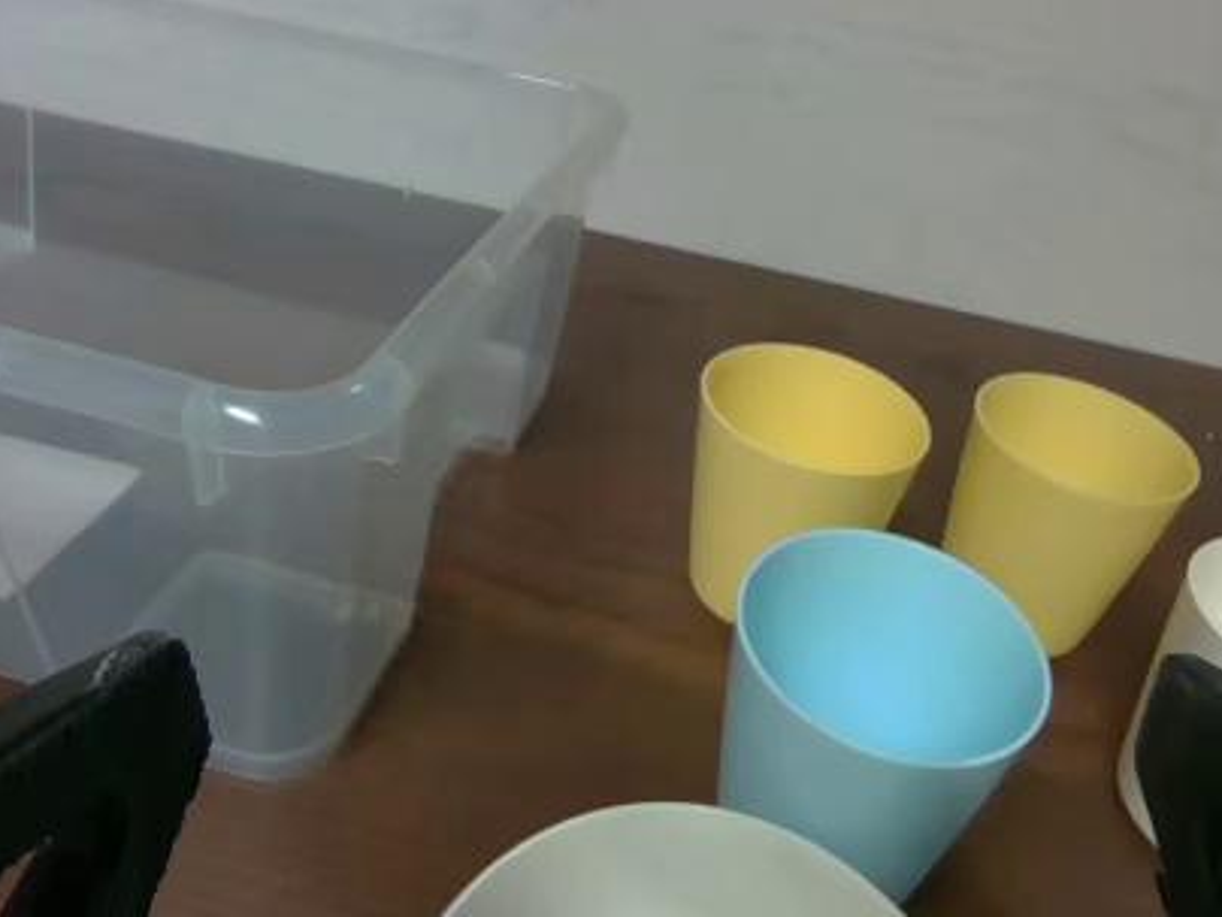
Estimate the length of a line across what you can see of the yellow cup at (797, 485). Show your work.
True size ≈ 6.8 cm
Opposite edges: (694, 478), (902, 493)
Size in pixels = √((902 - 694)² + (493 - 478)²) = 209 px
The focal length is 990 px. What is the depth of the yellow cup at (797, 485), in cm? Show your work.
Distance = focal length · true size / size in pixels = 990 · 6.8 / 209 = 32.2 cm
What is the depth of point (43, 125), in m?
0.445
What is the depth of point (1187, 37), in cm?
51.7
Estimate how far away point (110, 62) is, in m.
0.425
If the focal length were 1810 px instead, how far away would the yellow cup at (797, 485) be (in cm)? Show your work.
Distance = focal length · true size / size in pixels = 1810 · 6.8 / 209 = 58.9 cm
